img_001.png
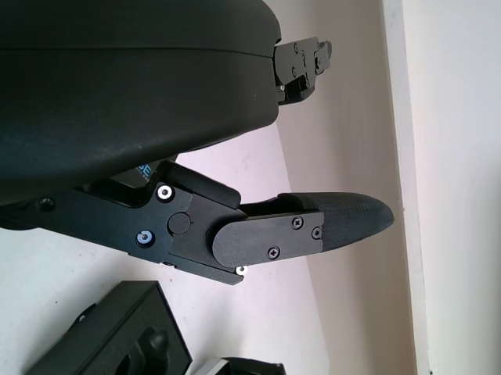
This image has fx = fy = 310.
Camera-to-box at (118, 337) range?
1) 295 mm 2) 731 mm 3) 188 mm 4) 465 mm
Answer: 3)
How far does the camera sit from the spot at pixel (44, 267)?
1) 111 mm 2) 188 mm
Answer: 2)
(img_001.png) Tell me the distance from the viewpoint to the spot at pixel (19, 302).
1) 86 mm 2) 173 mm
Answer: 2)
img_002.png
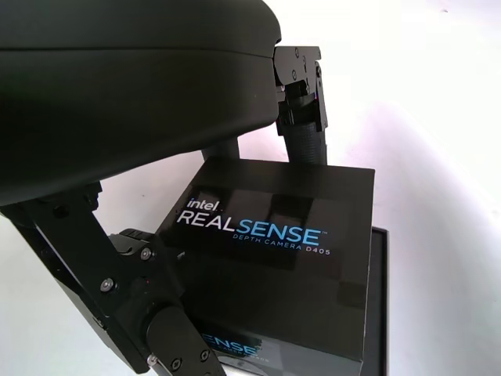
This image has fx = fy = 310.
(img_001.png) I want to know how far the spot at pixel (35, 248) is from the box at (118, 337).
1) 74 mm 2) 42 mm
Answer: 1)
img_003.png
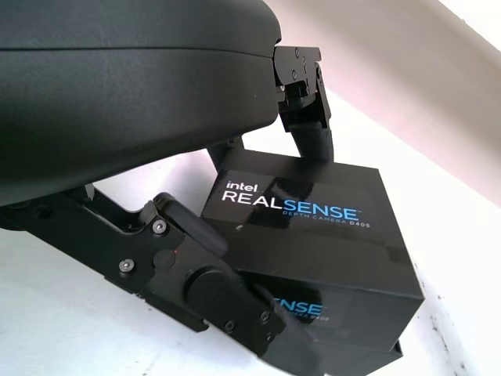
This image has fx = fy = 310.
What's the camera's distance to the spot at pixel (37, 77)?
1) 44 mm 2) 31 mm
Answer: 1)
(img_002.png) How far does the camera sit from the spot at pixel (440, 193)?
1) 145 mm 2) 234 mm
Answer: 2)
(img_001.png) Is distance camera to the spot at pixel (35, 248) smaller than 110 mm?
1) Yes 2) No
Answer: 2)
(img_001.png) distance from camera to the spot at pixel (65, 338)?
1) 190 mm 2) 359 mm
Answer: 1)
